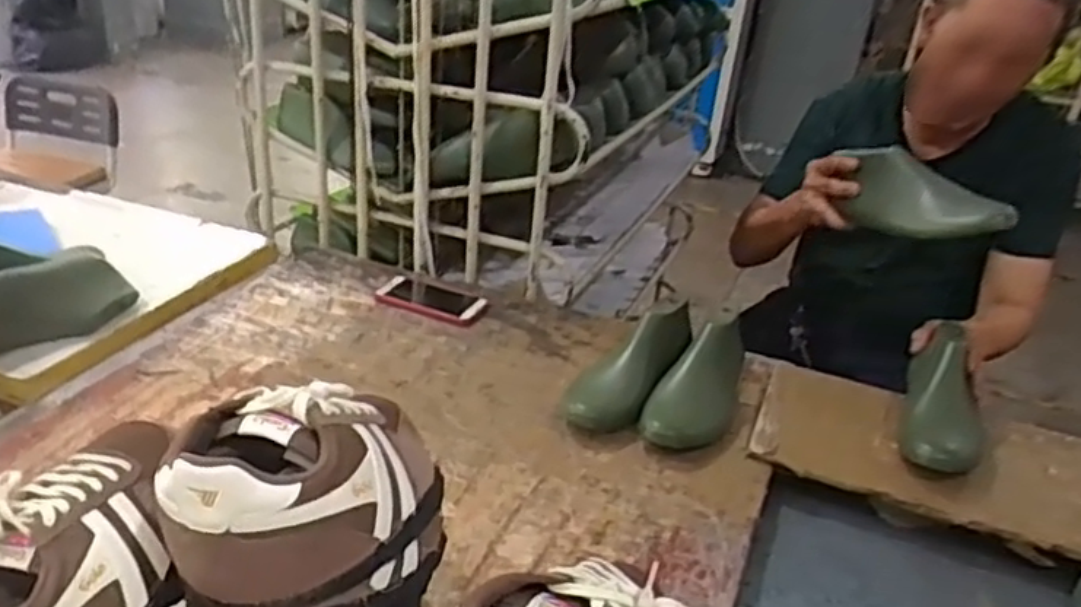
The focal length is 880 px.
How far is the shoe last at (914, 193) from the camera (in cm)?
116.4
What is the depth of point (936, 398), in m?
1.035
